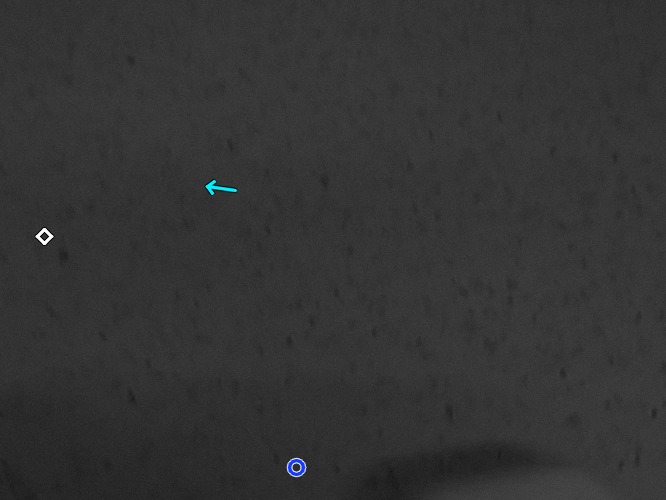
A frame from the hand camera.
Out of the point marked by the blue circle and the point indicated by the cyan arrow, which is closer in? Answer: The point marked by the blue circle.
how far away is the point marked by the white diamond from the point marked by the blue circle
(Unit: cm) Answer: 11.1 cm.
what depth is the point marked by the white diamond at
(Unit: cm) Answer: 25.1 cm.
